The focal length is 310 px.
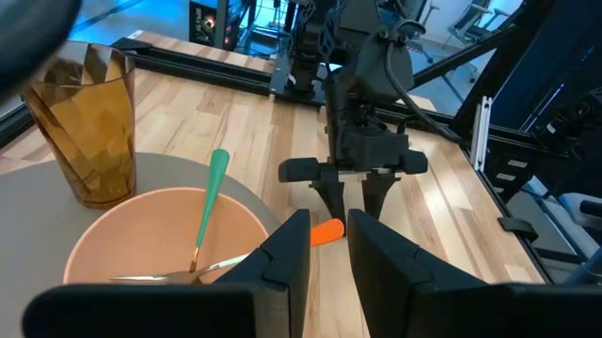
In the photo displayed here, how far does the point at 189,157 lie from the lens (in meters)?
0.434

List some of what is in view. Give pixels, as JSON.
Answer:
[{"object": "fork", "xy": [166, 278]}]

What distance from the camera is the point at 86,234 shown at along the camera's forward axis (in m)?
0.230

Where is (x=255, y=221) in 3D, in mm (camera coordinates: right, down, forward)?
(-44, 45, 279)

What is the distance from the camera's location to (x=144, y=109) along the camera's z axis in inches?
19.41

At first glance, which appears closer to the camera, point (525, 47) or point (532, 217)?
point (525, 47)

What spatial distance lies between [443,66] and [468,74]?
4142 mm

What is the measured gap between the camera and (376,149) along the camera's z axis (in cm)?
32.7

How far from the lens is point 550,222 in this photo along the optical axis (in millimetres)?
1909

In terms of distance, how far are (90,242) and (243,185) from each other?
0.665ft

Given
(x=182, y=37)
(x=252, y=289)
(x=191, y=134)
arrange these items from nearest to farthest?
(x=252, y=289) < (x=191, y=134) < (x=182, y=37)

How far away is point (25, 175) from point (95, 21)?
2999mm

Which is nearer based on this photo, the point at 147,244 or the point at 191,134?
the point at 147,244

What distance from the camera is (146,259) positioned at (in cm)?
28.1

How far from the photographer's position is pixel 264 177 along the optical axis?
439 mm

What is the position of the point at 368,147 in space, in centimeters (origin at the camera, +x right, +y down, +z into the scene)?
(6.9, -2.6, 32.3)

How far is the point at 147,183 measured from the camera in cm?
37.9

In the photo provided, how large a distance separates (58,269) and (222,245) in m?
0.149
